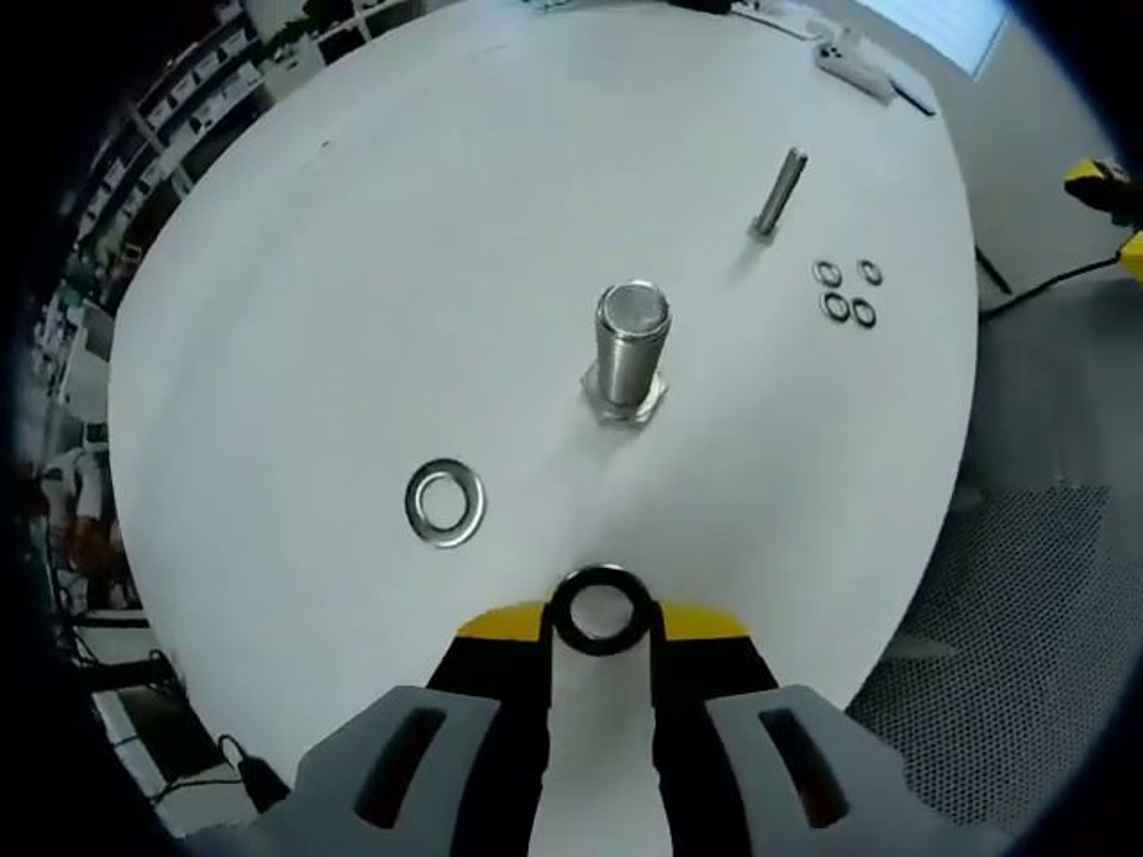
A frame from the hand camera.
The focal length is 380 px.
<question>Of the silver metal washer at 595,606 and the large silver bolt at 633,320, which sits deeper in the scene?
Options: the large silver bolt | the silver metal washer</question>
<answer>the silver metal washer</answer>
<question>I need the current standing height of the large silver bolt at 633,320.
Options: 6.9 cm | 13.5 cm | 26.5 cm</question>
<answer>6.9 cm</answer>
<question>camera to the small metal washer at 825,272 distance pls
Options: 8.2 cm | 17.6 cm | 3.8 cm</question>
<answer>17.6 cm</answer>
